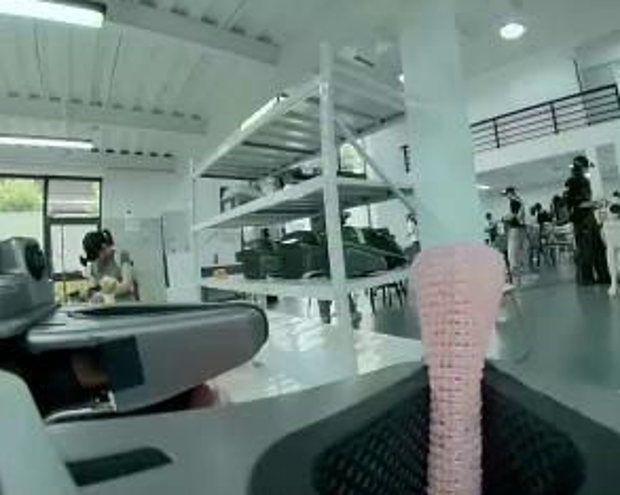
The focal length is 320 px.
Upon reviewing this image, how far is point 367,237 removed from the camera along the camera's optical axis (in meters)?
1.527

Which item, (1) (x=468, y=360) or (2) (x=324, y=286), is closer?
(1) (x=468, y=360)

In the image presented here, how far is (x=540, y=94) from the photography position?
191.90 inches

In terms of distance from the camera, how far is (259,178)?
3005 mm

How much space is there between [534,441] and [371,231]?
1.524 meters

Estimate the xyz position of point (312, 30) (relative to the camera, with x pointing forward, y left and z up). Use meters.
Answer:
(2.376, 0.110, 1.720)

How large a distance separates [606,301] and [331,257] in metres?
2.717

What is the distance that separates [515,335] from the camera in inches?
84.74

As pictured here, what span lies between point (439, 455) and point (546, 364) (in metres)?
2.092

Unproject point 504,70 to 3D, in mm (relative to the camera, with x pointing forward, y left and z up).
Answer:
(5446, -3947, 3934)

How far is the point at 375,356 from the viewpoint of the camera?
156.3cm

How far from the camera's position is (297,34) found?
2.538 meters

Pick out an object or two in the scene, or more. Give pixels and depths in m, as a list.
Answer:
- pink cloth (456, 352): 0.089 m

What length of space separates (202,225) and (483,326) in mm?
2806

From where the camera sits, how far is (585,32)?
11.069 ft

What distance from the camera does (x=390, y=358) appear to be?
1.493m

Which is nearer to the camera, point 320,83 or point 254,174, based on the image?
point 320,83

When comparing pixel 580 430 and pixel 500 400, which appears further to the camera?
pixel 500 400
